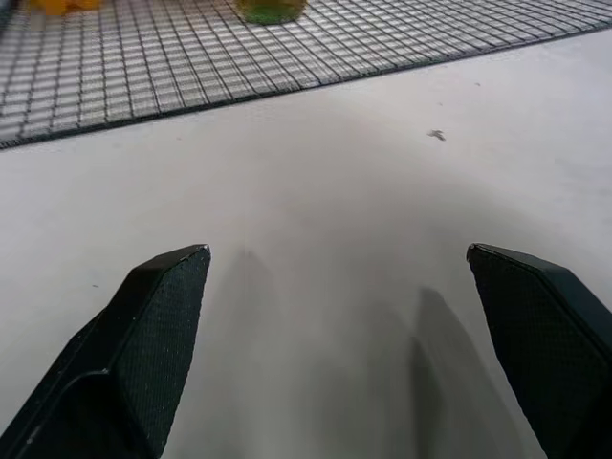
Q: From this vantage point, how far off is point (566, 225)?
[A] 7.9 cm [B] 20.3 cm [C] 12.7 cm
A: C
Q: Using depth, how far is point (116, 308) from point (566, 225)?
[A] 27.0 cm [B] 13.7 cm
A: B
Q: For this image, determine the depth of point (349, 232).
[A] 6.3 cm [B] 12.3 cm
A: B
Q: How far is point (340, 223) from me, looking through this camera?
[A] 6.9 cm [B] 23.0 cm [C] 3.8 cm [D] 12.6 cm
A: D
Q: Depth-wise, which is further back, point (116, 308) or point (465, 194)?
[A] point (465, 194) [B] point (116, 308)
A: A
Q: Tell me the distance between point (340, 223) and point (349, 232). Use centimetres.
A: 0.5 cm
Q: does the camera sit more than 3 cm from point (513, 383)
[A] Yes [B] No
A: A
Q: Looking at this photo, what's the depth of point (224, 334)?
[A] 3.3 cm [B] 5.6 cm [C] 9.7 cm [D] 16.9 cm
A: C
